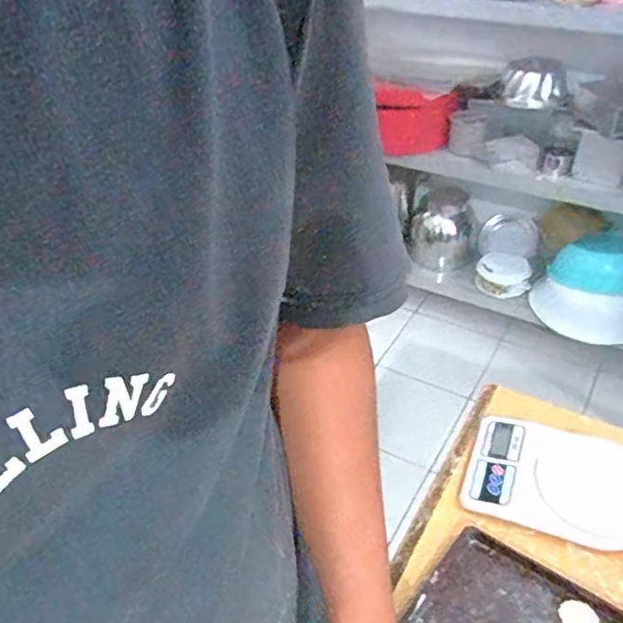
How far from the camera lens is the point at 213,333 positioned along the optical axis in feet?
0.711

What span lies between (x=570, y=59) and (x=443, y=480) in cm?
130.6

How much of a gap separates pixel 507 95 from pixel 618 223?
0.487 meters

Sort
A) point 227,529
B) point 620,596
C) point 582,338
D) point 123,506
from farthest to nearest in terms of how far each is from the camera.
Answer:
1. point 582,338
2. point 620,596
3. point 227,529
4. point 123,506

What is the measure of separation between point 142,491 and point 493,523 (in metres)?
0.544

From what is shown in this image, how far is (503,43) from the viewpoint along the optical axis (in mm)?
1659

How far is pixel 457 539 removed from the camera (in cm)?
64.8

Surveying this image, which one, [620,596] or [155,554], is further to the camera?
[620,596]

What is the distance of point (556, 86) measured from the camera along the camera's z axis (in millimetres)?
1667

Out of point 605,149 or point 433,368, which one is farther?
point 433,368

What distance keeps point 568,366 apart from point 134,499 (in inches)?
76.03

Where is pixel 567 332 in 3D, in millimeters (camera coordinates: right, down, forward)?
(765, 68, 1871)

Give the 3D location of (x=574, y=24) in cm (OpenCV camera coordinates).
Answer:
(61.9, -67.1, 151.5)

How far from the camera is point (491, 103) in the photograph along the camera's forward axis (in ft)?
5.957

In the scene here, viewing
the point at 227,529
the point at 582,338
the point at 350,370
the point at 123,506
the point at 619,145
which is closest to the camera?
the point at 123,506

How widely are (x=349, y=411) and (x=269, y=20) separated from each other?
262 millimetres

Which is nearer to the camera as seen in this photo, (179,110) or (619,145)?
(179,110)

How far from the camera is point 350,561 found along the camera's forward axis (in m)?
0.386

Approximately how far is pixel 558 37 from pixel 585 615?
1.414m

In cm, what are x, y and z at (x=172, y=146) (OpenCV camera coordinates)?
(-4.1, -4.8, 18.6)

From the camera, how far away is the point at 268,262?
0.755 feet

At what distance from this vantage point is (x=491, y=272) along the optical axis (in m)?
1.960

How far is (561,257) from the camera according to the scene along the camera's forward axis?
1873mm
